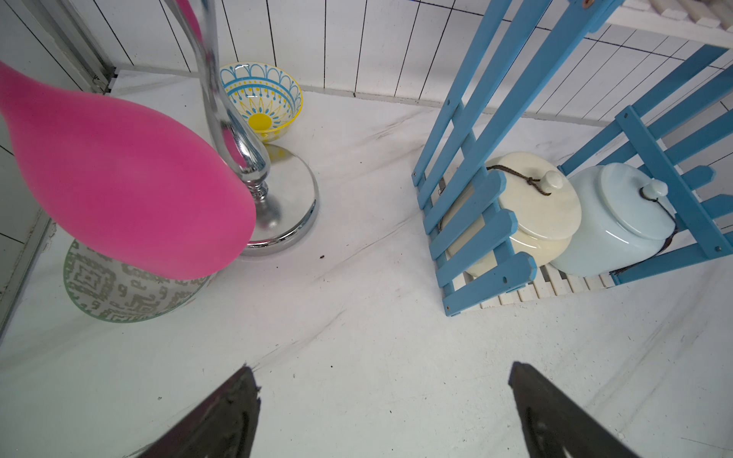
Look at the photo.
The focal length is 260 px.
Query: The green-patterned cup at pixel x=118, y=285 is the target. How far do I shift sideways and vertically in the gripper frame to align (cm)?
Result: 24.6 to the left and 6.5 down
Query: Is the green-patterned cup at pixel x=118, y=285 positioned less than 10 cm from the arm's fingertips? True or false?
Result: false
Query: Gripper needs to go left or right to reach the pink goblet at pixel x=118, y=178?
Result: left
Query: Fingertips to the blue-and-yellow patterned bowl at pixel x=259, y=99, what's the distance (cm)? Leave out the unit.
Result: 40.5
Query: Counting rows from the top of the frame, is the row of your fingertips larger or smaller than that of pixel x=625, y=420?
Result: smaller
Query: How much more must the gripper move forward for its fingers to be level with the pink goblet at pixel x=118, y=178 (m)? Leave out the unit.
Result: 0.047
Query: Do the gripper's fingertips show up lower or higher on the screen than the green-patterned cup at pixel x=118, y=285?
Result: lower
